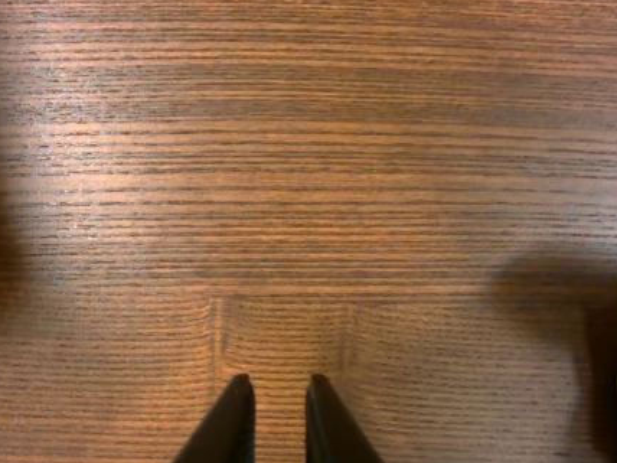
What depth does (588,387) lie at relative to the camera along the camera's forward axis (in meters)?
0.139

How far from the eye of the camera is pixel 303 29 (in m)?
0.122

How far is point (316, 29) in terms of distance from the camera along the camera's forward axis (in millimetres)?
122

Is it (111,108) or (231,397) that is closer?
(231,397)

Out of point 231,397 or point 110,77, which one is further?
point 110,77

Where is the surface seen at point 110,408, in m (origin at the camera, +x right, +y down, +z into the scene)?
(-0.057, 0.051, 0.130)

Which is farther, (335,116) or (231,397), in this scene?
(335,116)

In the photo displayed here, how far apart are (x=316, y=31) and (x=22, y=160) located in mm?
85

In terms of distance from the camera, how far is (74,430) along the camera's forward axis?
0.427 ft

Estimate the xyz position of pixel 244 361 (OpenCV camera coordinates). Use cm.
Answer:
(-1.8, 3.7, 13.1)

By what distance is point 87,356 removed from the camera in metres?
0.128

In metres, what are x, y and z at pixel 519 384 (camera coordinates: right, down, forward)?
(0.061, 0.044, 0.138)

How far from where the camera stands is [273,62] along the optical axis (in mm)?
122

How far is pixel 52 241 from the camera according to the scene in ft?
0.406

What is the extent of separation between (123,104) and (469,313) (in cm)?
11.1

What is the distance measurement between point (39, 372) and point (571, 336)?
0.152 metres

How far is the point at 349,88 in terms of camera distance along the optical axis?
0.125 m

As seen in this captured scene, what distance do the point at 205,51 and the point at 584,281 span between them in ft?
0.401

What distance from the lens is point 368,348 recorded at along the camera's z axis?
0.133 meters

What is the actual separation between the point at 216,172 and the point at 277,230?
22 mm

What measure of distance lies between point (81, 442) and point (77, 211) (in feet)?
0.219
